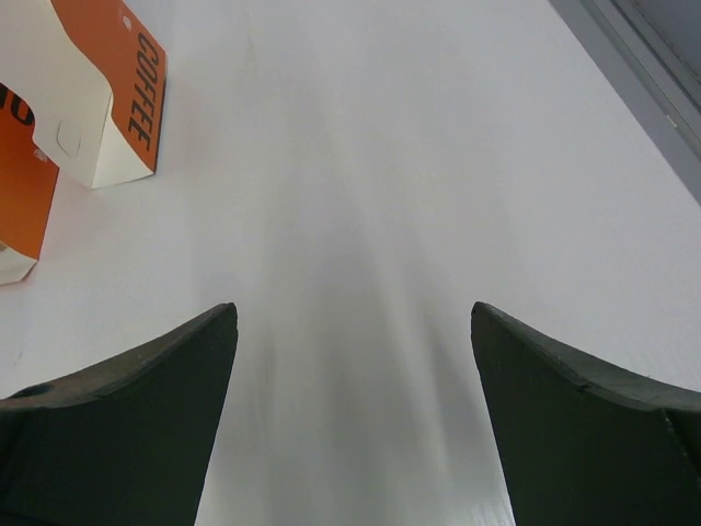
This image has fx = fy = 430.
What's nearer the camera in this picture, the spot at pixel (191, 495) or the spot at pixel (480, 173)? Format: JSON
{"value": "spot at pixel (191, 495)"}
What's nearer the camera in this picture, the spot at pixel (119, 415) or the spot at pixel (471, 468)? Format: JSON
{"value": "spot at pixel (119, 415)"}
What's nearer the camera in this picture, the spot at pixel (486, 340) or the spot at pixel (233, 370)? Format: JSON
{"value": "spot at pixel (486, 340)"}
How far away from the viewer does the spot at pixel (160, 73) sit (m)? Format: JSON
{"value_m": 0.341}
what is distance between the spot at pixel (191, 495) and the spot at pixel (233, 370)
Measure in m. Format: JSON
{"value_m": 0.133}
